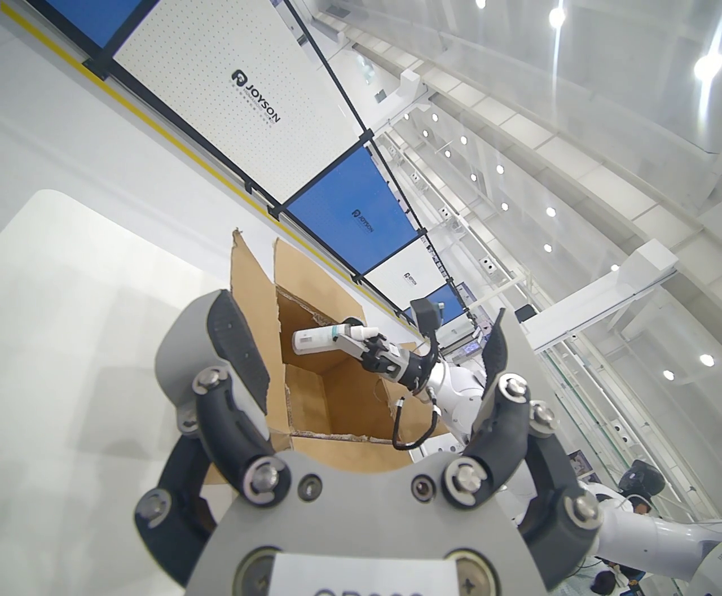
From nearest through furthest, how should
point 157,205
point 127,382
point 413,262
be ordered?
point 127,382 < point 157,205 < point 413,262

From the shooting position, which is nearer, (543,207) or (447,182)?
(543,207)

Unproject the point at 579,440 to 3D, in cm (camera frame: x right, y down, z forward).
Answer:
(524.6, 354.0, 637.4)

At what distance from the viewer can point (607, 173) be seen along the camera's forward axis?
494.4cm

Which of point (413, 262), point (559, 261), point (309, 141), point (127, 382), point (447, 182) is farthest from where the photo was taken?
point (447, 182)

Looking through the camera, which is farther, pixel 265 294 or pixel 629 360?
pixel 629 360

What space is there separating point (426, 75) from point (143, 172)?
328.34 inches

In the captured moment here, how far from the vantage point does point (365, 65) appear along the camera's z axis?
724.2 centimetres

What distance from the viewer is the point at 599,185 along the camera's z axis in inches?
195.87

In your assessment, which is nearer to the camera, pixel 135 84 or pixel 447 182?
pixel 135 84

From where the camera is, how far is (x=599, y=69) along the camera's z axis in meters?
3.913

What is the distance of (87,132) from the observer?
1.158 meters

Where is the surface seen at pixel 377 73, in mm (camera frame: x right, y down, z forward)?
(236, -6231, 7202)

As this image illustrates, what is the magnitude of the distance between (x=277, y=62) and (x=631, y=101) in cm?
541.7

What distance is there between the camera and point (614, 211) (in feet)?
15.782

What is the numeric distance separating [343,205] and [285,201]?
0.593 m

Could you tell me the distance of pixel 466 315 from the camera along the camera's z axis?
5.896 metres

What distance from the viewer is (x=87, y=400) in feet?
0.907

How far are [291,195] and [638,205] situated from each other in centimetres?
614.5

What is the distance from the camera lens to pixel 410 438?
514 millimetres

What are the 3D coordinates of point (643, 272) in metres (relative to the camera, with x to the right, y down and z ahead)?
(5.095, -0.470, 4.660)

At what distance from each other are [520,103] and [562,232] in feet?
9.862

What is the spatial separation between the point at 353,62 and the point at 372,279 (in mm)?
7203
